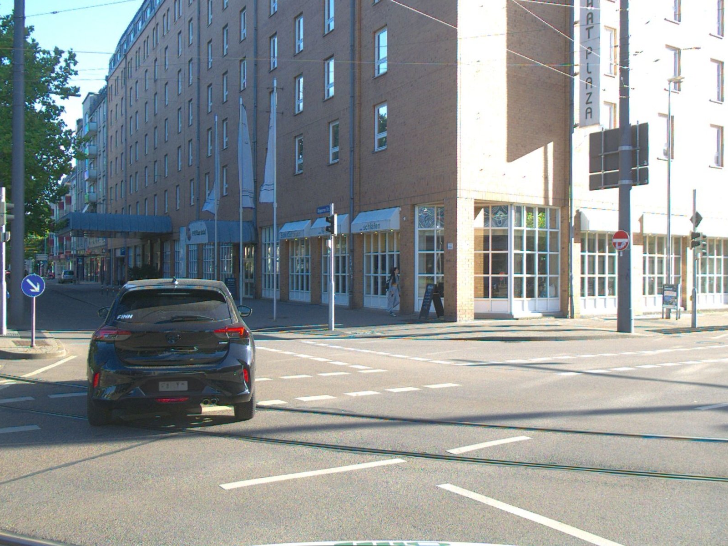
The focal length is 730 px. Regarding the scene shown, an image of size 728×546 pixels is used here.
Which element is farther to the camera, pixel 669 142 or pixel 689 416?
pixel 669 142

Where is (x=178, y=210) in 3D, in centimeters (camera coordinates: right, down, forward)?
(-1433, -460, 5645)

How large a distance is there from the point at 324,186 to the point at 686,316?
1559 cm

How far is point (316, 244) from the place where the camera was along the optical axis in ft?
110

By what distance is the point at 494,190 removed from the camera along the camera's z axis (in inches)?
977

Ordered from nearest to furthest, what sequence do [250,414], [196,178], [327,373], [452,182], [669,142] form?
[250,414], [327,373], [452,182], [669,142], [196,178]

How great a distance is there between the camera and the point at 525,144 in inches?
1013

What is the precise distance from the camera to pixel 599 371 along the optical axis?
12.3 m

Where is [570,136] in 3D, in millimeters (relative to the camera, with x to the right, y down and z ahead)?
(7551, -4747, 26886)

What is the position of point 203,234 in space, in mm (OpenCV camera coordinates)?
(-8698, -2007, 39653)

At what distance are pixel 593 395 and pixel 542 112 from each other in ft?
60.4

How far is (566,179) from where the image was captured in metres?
26.9

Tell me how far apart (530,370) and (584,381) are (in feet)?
4.67

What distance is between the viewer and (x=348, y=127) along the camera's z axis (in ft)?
100.0

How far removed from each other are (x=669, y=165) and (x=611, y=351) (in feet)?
47.9

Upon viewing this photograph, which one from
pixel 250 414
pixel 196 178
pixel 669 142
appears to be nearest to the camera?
pixel 250 414

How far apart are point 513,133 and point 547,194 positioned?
2.59 m

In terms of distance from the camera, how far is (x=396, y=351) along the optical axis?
1597 centimetres

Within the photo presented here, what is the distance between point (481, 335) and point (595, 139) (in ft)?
26.9

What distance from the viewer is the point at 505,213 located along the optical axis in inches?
1017

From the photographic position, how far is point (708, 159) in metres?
32.4

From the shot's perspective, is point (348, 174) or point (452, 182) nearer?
point (452, 182)

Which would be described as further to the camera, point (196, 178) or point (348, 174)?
point (196, 178)
